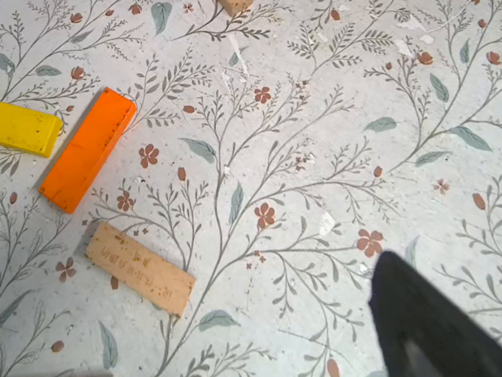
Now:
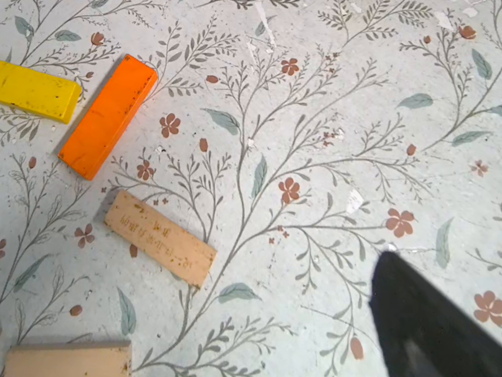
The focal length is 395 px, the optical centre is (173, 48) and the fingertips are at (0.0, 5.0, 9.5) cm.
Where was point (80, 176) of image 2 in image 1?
[61, 210]
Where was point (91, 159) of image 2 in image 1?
[72, 192]
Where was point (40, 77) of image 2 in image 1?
[21, 112]
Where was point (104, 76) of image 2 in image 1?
[84, 110]
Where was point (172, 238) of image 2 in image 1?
[152, 268]
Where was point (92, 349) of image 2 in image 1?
out of view
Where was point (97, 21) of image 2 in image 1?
[77, 56]
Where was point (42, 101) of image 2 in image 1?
[23, 136]
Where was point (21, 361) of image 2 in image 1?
out of view
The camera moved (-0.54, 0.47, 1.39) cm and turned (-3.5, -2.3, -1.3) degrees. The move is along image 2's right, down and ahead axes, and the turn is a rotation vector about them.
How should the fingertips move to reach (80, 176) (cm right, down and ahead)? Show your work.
Same point in image 1: (61, 210)
Lens distortion: small
Corrected for the turn = (61, 210) rotated by (3.5, 2.3, 1.3) degrees = (77, 179)
Shift in x = 77 - 80 = -3 px, too small to triangulate
Depth ~ 28.7 cm
Right of the camera ~ -6.8 cm
Down from the camera ~ 8.7 cm
Offset = (right, down, depth) - fingertips = (-6.8, 8.7, 28.7) - (0.0, 5.0, 9.5) = (-6.8, 3.7, 19.2) cm
Would closing now pinch that exact spot? no
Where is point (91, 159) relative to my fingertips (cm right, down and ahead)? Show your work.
Same point in image 1: (72, 192)
Lens distortion: small
Corrected for the turn = (72, 192) rotated by (3.5, 2.3, 1.3) degrees = (88, 162)
Shift in x = 88 - 91 = -3 px, too small to triangulate
Depth ~ 27.8 cm
Right of the camera ~ -5.8 cm
Down from the camera ~ 7.3 cm
Offset = (right, down, depth) - fingertips = (-5.8, 7.3, 27.8) - (0.0, 5.0, 9.5) = (-5.8, 2.3, 18.3) cm
Would closing now pinch that exact spot? no
